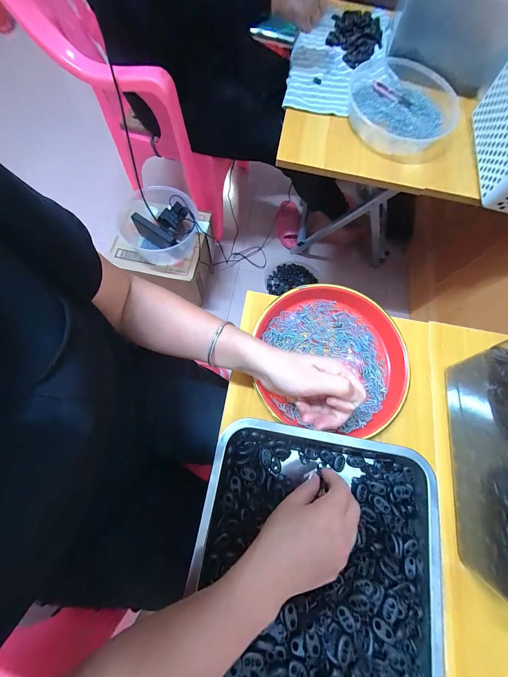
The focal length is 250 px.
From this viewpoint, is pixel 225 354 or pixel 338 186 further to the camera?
pixel 338 186

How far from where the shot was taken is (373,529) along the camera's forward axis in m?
0.297

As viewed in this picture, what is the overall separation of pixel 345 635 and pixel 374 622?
0.034 m

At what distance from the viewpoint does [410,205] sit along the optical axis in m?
1.118

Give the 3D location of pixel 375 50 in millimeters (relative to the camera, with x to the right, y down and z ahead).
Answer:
(398, -942, 806)

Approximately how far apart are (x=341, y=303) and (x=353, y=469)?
24.3 cm

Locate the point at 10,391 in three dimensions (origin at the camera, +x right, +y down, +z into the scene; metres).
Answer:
(-0.169, 0.037, 0.172)

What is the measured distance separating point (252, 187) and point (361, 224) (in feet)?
2.190

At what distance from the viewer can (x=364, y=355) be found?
1.234 ft

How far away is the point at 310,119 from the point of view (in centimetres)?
71.7

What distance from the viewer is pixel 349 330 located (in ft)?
1.263

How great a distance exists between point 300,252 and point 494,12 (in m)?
0.832

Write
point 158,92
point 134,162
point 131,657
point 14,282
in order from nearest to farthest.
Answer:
1. point 14,282
2. point 131,657
3. point 158,92
4. point 134,162

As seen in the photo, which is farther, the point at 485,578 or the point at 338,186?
the point at 338,186

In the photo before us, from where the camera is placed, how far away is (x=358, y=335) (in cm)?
38.4

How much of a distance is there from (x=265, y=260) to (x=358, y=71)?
58.0 cm

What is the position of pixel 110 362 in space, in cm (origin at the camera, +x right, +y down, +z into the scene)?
(-15.1, 2.5, 25.8)

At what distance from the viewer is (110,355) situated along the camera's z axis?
0.262m

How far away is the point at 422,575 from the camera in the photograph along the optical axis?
0.938 feet

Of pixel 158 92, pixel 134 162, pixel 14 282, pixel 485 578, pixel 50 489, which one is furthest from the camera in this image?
pixel 134 162

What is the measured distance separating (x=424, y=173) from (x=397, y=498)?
2.341 feet

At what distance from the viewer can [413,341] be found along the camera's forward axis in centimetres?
42.1

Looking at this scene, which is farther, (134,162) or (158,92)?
(134,162)
